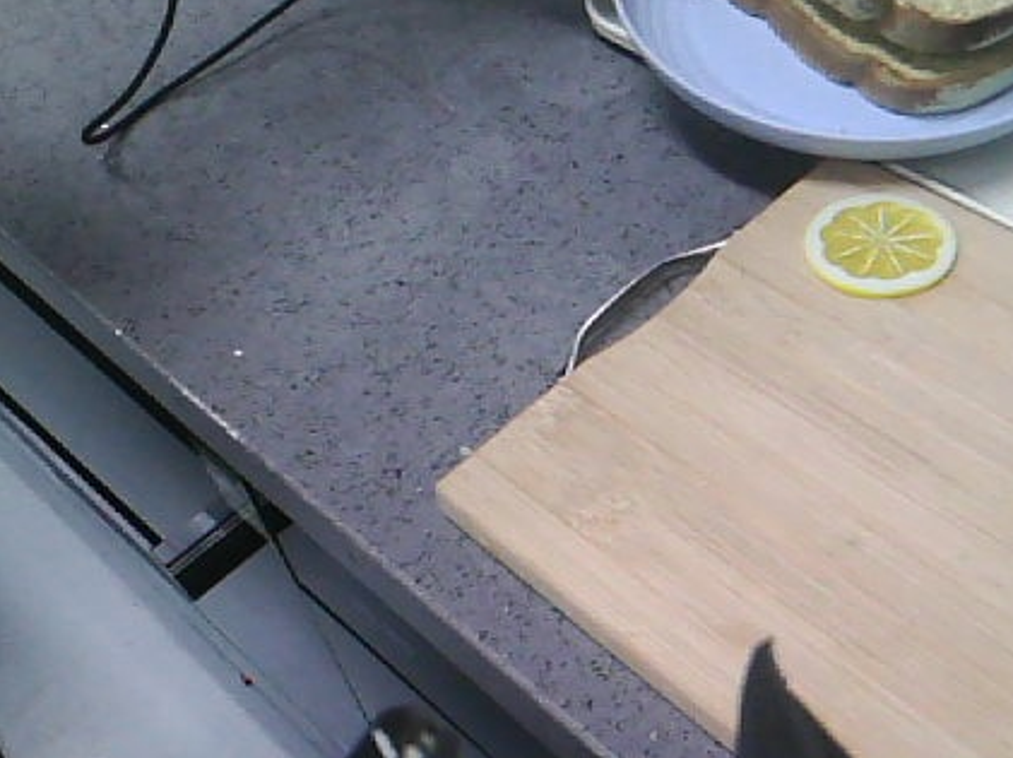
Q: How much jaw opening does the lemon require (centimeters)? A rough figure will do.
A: 6cm.
